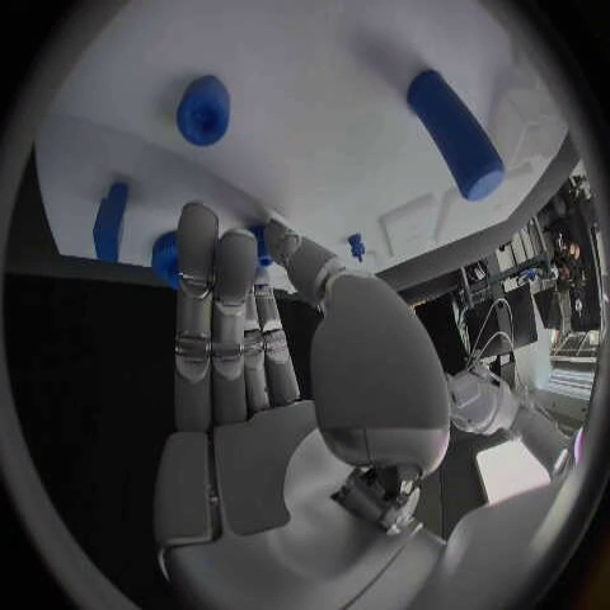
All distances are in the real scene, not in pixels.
- What distance separates pixel column 339, row 197 from pixel column 433, row 169?
- 2.7 in
- What distance separates pixel column 343, row 151 from pixel column 299, row 197?
- 1.4 in
- What distance separates pixel column 375, row 203 from pixel column 282, row 184?
- 2.8 in
- Depth order question: does pixel column 282, row 184 come after pixel column 375, row 203 going away from the camera?
- no
- How far is pixel column 339, row 197 from where the picture was taken?
- 4.0 in
